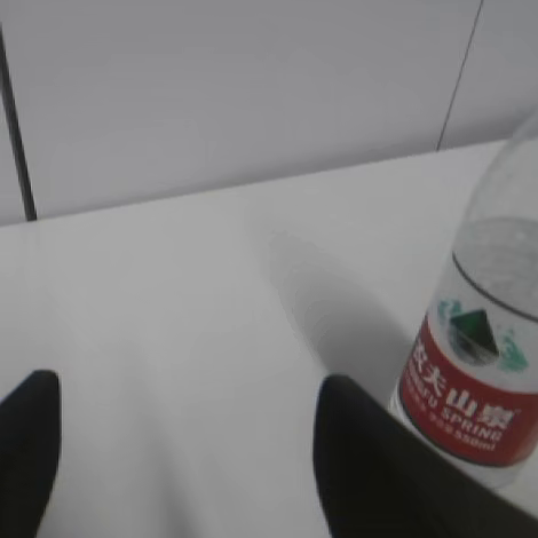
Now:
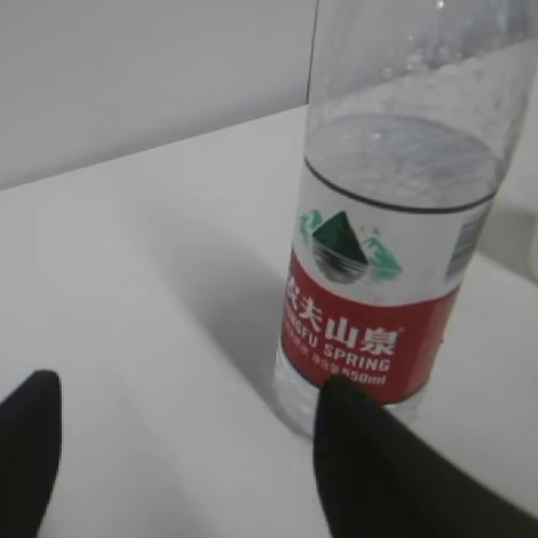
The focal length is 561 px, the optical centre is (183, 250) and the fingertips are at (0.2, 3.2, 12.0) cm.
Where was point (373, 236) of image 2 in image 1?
[508, 335]
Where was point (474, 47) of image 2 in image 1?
out of view
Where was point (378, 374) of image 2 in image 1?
[488, 442]
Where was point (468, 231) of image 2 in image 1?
out of view
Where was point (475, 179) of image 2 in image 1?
out of view
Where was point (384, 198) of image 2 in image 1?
[526, 309]
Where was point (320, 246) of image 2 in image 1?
[455, 330]
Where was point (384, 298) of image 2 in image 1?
[507, 384]
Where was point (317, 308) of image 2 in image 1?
[442, 377]
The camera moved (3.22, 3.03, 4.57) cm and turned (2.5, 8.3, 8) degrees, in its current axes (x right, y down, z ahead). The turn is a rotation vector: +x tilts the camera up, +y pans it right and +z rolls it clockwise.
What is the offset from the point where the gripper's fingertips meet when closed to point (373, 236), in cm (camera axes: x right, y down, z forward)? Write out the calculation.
Match in image 1: (508, 335)
Lens distortion: small
Corrected for the turn = (508, 335) rotated by (-2.5, -8.3, -8) degrees = (418, 316)
Shift in y = 316 - 236 = 80 px
Pixels from centre = 316 - 250 = 66 px
Depth = (focal length * move down - pixels from centre * move ahead) / shift = (561 * 3.03 - 66 * 4.57) / 80 = (1699.83 - 301.62) / 80 = 1398.21 / 80 = 17.5 cm
Right of the camera = (x - centre x) * depth / focal length = (373 - 183) * 17.5 / 561 = 5.9 cm
Down from the camera = (y - centre y) * depth / focal length = (236 - 250) * 17.5 / 561 = -0.4 cm
From the fingertips = (right, down, depth) - fingertips = (5.9, -0.4, 17.5) - (0.2, 3.2, 12.0) = (5.7, -3.6, 5.5) cm
Would closing now pinch that exact spot? no
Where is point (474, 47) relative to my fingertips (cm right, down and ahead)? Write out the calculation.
Match in image 1: out of view, so can't triangulate
Estimated depth: about 15.7 cm
Right of the camera: about 8.0 cm
Down from the camera: about -5.6 cm
From the fingertips = (right, down, depth) - fingertips = (8.0, -5.6, 15.7) - (0.2, 3.2, 12.0) = (7.8, -8.8, 3.7) cm
Would closing now pinch that exact spot? no
